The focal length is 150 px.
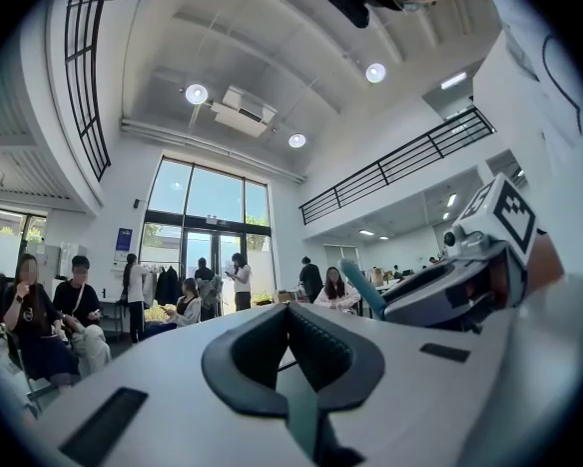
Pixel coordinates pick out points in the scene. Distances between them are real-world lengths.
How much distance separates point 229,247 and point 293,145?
358.7 centimetres

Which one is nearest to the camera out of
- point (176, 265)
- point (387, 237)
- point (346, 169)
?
point (176, 265)

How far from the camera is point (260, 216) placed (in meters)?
4.72

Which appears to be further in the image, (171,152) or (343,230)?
(343,230)

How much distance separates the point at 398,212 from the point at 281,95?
5.02 metres

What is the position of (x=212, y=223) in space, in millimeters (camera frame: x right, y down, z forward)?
(-2063, -260, 3631)

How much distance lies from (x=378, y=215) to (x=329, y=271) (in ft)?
10.40

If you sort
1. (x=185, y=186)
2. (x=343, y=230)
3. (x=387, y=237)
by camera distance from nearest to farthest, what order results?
(x=185, y=186), (x=343, y=230), (x=387, y=237)

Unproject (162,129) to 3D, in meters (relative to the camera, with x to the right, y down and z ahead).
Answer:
(-3.193, -2.593, 2.554)

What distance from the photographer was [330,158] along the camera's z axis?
15.630ft

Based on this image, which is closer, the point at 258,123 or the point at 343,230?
the point at 258,123

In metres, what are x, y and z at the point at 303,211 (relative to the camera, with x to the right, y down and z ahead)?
(0.464, -0.820, 5.539)

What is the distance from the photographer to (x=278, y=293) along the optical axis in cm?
366.6

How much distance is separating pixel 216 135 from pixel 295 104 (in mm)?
2677

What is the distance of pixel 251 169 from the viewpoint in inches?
182.08

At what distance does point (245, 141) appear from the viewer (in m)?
4.64

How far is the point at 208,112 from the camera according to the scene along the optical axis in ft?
11.03

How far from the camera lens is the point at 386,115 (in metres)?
3.29

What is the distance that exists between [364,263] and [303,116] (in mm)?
7171

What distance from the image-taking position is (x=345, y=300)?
174.6cm

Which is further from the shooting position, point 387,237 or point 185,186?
point 387,237

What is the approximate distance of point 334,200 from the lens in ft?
15.00

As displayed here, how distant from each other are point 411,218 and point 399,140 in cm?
303.9
